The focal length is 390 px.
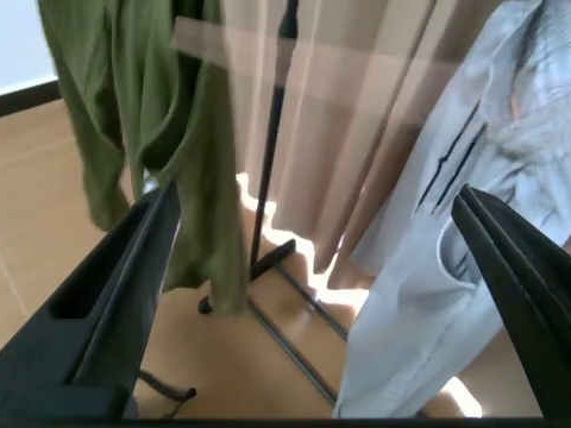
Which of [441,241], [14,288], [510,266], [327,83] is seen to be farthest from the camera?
[14,288]

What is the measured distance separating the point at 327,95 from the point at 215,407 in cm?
81.9

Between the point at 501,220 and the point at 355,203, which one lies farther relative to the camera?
the point at 355,203

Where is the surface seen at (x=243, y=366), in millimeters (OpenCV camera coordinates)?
(-116, 421, 1068)

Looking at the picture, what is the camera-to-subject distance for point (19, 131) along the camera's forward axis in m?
1.53

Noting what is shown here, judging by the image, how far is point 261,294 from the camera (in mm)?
1201

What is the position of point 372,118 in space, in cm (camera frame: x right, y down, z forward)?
(16.7, -18.3, 73.6)

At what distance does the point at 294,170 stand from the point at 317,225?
17.5 centimetres

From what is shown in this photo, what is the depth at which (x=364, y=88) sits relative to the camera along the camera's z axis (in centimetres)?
71.9

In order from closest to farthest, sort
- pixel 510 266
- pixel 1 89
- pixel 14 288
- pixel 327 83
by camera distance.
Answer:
pixel 510 266 < pixel 327 83 < pixel 14 288 < pixel 1 89

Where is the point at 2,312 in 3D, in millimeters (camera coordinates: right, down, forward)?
(-798, 278, 1093)

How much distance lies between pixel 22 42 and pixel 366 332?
171.4cm

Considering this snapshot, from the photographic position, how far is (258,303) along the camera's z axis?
1.18m

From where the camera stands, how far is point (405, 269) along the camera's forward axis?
414 millimetres

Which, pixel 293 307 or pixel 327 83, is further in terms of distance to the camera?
pixel 293 307

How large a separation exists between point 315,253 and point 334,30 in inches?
27.34

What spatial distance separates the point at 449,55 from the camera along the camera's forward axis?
582 mm

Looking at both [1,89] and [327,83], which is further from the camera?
[1,89]

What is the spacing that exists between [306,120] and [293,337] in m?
0.61

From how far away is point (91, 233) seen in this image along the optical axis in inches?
50.78

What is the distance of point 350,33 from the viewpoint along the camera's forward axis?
2.240 feet

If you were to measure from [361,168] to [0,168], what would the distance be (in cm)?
132.3

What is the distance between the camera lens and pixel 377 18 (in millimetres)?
613
